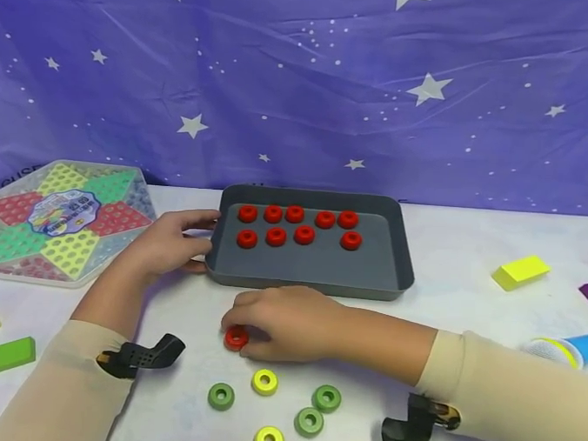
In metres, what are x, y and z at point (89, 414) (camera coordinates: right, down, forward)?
(-0.186, 0.196, 0.346)

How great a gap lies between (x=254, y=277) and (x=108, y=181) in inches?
12.78

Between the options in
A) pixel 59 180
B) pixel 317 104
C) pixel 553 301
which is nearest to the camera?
pixel 317 104

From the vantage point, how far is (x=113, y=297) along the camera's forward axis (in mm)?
388

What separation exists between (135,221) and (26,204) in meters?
0.184

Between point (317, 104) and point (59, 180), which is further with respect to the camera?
point (59, 180)

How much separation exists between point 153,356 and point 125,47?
389 mm

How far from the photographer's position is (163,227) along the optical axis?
0.459 metres

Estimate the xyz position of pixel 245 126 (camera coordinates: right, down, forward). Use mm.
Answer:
(-68, -146, 553)

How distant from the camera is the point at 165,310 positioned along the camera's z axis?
50.0 centimetres

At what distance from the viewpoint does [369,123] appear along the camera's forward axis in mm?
515

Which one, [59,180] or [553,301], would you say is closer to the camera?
[553,301]

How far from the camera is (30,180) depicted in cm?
61.2

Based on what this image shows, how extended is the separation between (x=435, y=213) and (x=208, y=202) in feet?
1.244

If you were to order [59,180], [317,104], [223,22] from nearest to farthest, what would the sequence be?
[223,22]
[317,104]
[59,180]

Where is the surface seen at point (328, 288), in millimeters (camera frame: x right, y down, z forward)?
(45, 101, 542)

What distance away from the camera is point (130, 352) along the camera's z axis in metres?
0.384

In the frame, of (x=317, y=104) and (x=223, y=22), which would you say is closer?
(x=223, y=22)

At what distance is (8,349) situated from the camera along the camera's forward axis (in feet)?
1.396

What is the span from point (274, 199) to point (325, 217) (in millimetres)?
83

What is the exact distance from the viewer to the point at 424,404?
0.380 meters

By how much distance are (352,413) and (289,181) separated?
369mm

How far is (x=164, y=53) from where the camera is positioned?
0.462 m
